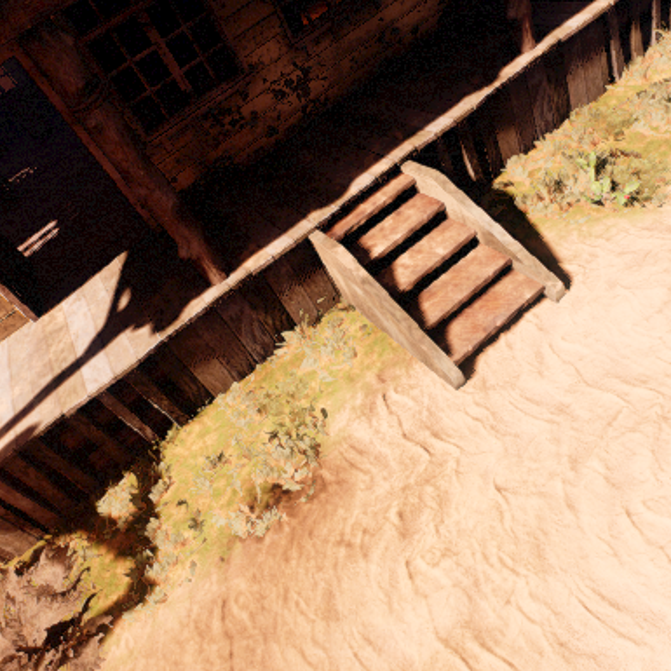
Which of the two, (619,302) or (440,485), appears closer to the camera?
(440,485)

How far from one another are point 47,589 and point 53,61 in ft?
13.0

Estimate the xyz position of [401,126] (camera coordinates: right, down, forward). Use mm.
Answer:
(697, -2205, 5697)

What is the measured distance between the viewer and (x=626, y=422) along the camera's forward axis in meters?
3.80

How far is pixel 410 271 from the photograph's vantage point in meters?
4.95

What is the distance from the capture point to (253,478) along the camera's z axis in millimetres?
4709

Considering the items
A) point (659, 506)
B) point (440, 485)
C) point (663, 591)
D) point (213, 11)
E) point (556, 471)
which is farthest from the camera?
point (213, 11)

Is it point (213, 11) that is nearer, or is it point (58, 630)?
point (58, 630)

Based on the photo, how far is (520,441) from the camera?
159 inches

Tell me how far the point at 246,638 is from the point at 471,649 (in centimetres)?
152

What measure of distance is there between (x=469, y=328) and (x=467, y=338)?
113 mm

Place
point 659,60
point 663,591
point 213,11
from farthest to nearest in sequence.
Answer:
1. point 659,60
2. point 213,11
3. point 663,591

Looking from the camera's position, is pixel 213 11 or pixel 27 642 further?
pixel 213 11

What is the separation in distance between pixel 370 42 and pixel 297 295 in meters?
3.50

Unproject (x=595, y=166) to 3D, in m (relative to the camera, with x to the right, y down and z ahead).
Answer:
(2.53, -1.66, 5.34)

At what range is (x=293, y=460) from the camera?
4.67m

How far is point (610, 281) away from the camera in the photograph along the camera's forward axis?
4613 millimetres

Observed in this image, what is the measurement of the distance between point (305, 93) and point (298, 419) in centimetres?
401

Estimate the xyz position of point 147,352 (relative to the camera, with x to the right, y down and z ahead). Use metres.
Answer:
(-1.64, 0.13, 4.89)

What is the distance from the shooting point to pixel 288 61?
6260 mm

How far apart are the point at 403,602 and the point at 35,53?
435cm

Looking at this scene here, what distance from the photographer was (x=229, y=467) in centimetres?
498

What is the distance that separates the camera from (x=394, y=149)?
5431mm
